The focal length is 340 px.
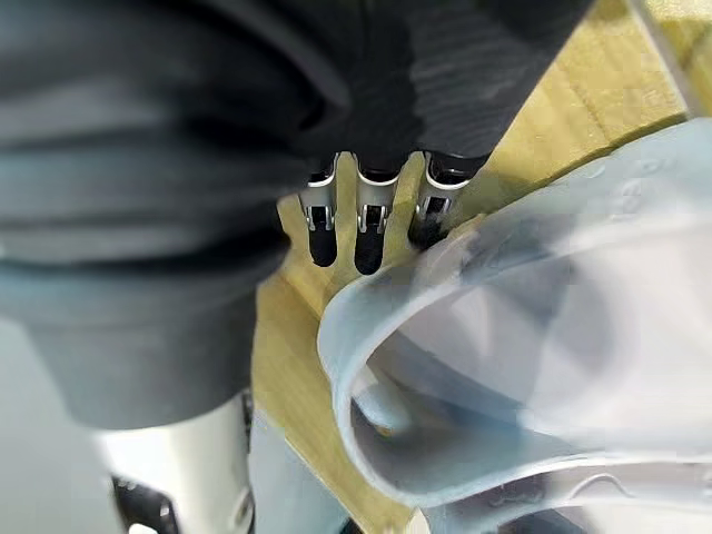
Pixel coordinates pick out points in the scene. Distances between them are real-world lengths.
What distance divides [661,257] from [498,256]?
38mm

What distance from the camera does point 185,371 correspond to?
0.163 feet

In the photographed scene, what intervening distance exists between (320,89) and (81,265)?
41 millimetres

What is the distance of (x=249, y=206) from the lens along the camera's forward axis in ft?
0.164

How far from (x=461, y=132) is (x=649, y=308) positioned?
0.065 m

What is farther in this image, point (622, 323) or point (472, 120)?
point (622, 323)

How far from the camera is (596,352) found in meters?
0.108

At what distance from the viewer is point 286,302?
0.245m

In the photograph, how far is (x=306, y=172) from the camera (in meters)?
0.060

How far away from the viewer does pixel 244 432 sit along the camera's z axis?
0.064 m

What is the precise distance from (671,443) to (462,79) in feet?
0.479

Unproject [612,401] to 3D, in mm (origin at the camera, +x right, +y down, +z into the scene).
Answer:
(90, 41, 113)

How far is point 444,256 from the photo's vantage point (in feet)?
0.396

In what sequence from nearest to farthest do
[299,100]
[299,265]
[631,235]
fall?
1. [299,100]
2. [631,235]
3. [299,265]

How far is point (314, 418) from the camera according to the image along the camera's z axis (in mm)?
237

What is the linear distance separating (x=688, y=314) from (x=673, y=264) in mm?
14

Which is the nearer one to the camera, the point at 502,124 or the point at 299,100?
the point at 299,100

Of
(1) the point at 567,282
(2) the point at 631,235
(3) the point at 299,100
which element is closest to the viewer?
(3) the point at 299,100

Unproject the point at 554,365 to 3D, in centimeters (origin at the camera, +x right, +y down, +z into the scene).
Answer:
(8.0, 3.3, 13.0)

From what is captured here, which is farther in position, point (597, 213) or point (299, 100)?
point (597, 213)

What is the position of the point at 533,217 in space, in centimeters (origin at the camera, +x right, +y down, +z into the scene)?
(5.9, -2.0, 10.6)

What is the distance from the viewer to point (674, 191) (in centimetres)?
6.6

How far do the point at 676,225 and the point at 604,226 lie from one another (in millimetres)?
15
